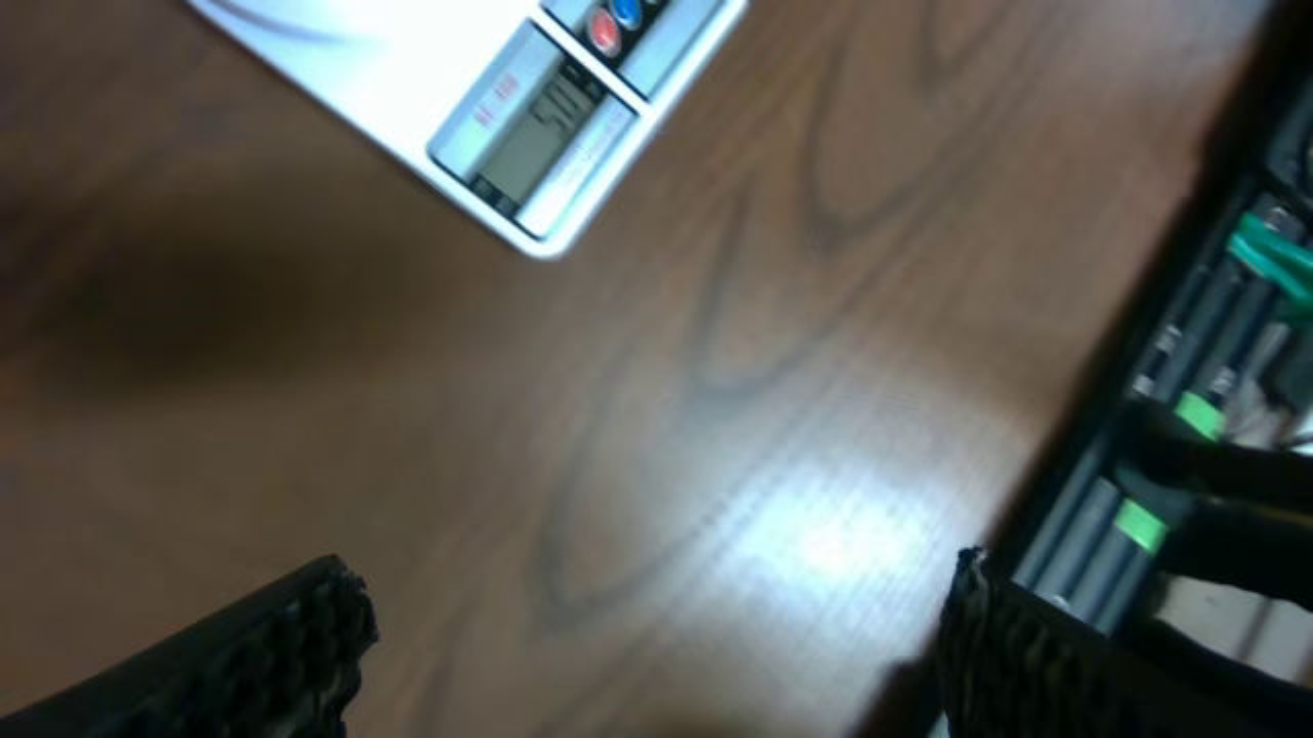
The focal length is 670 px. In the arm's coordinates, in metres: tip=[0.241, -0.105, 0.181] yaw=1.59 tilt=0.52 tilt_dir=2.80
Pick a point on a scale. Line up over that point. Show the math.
Scale: at (513, 93)
Spot straight below the gripper: (568, 458)
Offset right in the image ≈ -0.024 m
Offset up in the image ≈ 0.144 m
Image right, in the arm's axes = (cos(yaw), sin(yaw)) = (cos(1.59), sin(1.59)) = (-0.019, 1.000)
Image up, in the arm's axes = (-sin(yaw), cos(yaw)) = (-1.000, -0.019)
Move = offset right × image right + offset up × image up = -0.024 × (-0.019, 1.000) + 0.144 × (-1.000, -0.019) = (-0.144, -0.027) m
Target = tip + move = (0.241, -0.105) + (-0.144, -0.027) = (0.097, -0.132) m
Distance to move = √((-0.144)² + (-0.027)²) = 0.147 m
Lined up before moving (within 0.02 m)? 0.147 ≥ 0.02, so no
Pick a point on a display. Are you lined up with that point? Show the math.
Display: at (563, 105)
Spot straight below the gripper: (568, 458)
Offset right in the image ≈ -0.005 m
Offset up in the image ≈ 0.142 m
Image right, in the arm's axes = (cos(yaw), sin(yaw)) = (cos(1.59), sin(1.59)) = (-0.019, 1.000)
Image up, in the arm's axes = (-sin(yaw), cos(yaw)) = (-1.000, -0.019)
Move = offset right × image right + offset up × image up = -0.005 × (-0.019, 1.000) + 0.142 × (-1.000, -0.019) = (-0.142, -0.008) m
Target = tip + move = (0.241, -0.105) + (-0.142, -0.008) = (0.099, -0.113) m
Distance to move = √((-0.142)² + (-0.008)²) = 0.142 m
Lined up (within 0.02 m)? 0.142 ≥ 0.02, so no
